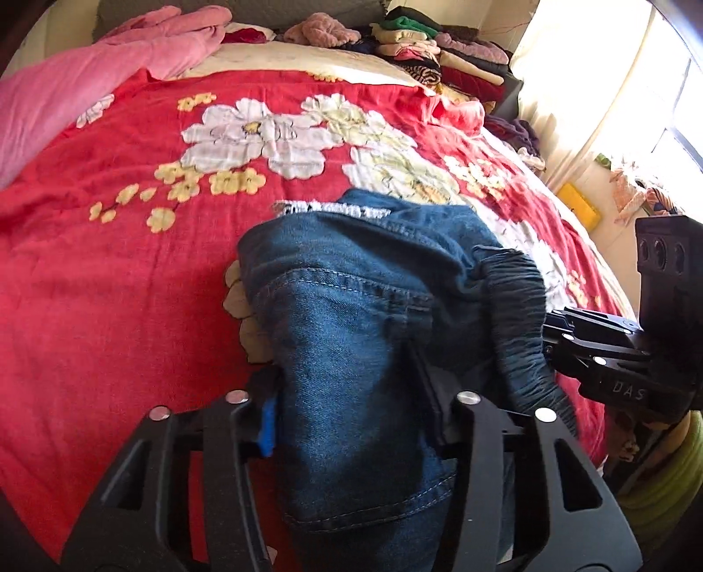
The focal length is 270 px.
From this vantage point, how far off is the point at (193, 396) (inches)? 3.9
Work out how much farther the point at (433, 100) lies from the camera than the point at (360, 486) does. In inches, please. 12.9
Can you tell if the point at (368, 337) is closer to the camera than the point at (393, 245)? yep
How much distance separates the camera from the point at (249, 251) (inches)? 4.8
Let me know the depth of the point at (386, 393). In inches, please. 3.8
How far is the point at (368, 337) from the point at (193, 396) (inches)? 3.3
